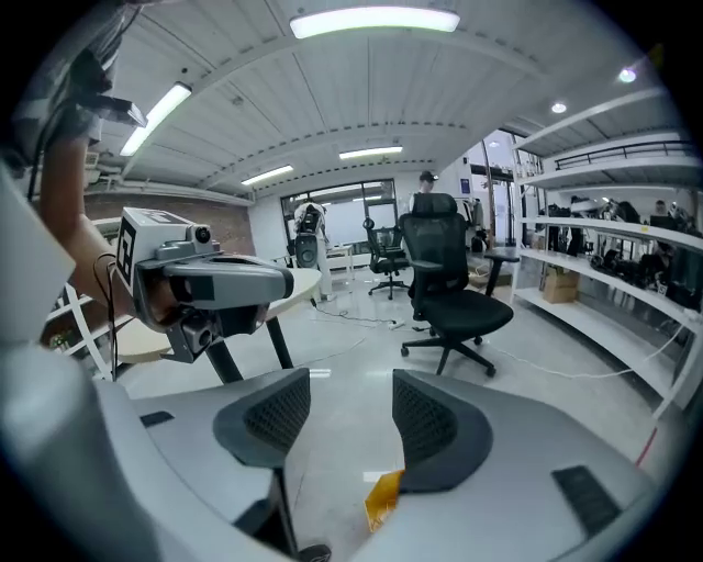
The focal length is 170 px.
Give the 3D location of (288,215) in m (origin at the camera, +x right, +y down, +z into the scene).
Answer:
(-1.929, -2.316, 4.912)

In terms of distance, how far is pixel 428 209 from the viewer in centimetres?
105.7

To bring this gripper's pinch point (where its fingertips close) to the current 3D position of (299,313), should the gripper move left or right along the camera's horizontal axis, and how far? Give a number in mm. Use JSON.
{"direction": "left", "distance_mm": 667}

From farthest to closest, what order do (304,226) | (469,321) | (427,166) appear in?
(427,166) → (304,226) → (469,321)

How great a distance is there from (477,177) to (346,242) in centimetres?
490.7

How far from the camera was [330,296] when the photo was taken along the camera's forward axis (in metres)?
2.653

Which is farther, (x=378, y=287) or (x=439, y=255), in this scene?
(x=378, y=287)

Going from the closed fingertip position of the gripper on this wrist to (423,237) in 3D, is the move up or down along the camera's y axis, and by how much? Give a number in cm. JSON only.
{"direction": "up", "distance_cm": 40.5}

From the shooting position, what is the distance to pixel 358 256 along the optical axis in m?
4.984

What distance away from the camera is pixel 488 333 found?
704 millimetres

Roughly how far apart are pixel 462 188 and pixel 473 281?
3949mm

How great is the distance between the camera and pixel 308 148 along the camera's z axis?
2635mm

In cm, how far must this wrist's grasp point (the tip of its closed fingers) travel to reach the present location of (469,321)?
90.3

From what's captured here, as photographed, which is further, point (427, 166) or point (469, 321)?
point (427, 166)

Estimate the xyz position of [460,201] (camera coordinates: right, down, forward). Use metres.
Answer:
(3.331, -2.575, 4.071)

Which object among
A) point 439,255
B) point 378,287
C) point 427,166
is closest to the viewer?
point 439,255

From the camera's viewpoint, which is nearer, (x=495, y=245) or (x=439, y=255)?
(x=439, y=255)

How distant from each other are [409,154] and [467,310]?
4607 mm

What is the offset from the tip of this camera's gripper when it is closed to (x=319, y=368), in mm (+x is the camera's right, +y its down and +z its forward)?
(-217, 558, 1077)

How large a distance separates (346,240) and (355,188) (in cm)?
166.7

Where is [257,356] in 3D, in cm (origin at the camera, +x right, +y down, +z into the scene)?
(-84.0, 63.1, 136.5)

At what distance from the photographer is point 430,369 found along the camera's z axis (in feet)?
3.411

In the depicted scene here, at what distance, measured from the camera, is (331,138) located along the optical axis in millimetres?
2492

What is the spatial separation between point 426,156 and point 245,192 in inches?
216.55

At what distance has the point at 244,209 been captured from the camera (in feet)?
15.302

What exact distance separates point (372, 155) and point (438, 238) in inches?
155.33

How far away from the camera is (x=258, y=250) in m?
5.219
